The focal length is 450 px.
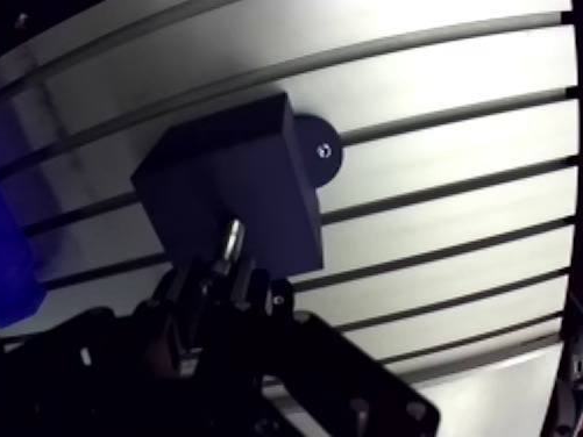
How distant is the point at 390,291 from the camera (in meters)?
0.321

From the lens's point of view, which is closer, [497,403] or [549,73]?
[549,73]

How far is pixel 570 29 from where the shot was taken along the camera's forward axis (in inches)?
8.60

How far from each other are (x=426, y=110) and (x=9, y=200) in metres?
0.293

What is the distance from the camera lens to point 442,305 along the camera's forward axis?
0.332 meters

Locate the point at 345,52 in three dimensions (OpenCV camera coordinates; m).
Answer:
(0.030, -0.095, 0.241)

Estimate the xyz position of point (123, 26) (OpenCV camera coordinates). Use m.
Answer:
(-0.096, -0.110, 0.225)

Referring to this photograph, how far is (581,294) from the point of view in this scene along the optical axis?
5.071ft

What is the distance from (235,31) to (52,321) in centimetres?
28.6

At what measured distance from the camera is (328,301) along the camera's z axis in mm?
326

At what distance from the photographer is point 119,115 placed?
0.260 metres

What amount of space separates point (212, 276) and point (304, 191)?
0.064 meters

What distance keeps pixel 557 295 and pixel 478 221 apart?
0.121m

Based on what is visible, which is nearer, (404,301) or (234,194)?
(234,194)

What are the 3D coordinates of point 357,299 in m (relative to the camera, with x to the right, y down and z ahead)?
(0.049, 0.060, 0.324)

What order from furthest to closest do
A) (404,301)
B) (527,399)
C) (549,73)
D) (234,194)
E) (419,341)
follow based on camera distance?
1. (527,399)
2. (419,341)
3. (404,301)
4. (549,73)
5. (234,194)

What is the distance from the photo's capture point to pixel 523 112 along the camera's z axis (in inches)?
9.80

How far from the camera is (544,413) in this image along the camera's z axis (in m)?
0.396

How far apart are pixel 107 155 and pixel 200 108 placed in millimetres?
70

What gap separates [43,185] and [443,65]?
0.271 metres

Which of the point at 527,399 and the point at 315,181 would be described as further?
the point at 527,399

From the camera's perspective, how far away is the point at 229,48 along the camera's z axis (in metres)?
0.233

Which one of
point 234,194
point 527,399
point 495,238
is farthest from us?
point 527,399
